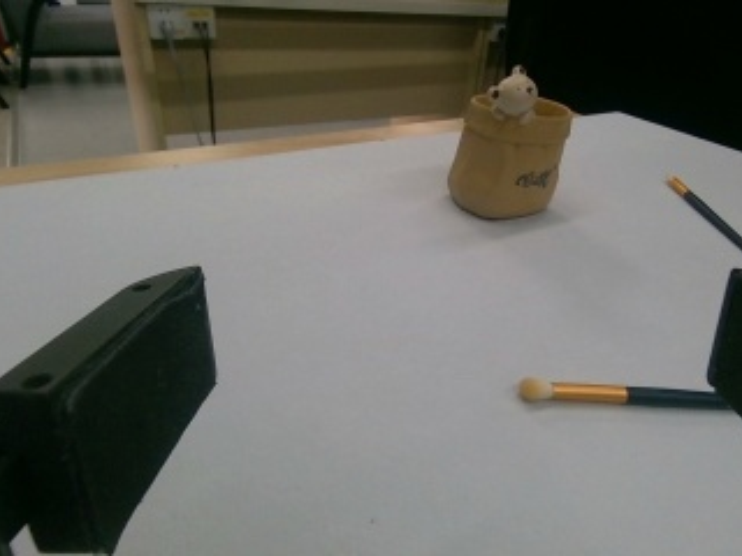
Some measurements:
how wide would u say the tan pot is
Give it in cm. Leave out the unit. 7.3
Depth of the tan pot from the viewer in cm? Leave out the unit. 35.4
